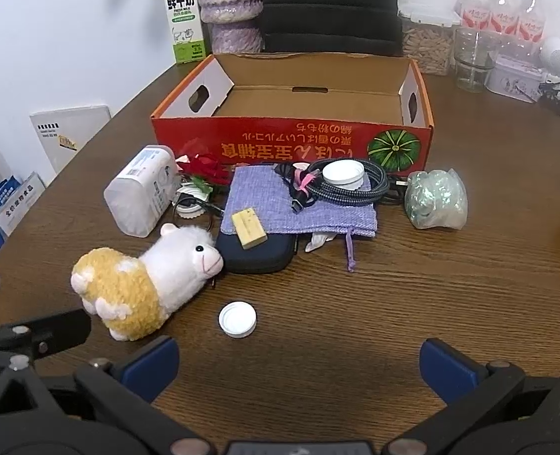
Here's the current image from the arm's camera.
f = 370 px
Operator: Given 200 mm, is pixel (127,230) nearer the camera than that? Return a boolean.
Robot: False
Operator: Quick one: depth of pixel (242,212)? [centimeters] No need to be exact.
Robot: Looks like 32 cm.
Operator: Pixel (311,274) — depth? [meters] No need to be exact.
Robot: About 0.33 m from the camera.
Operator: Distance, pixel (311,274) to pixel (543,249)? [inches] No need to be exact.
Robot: Straight line: 10 in.
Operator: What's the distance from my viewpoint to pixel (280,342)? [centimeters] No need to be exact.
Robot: I'd estimate 29 cm.
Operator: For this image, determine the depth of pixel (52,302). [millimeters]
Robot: 331 mm, roughly.
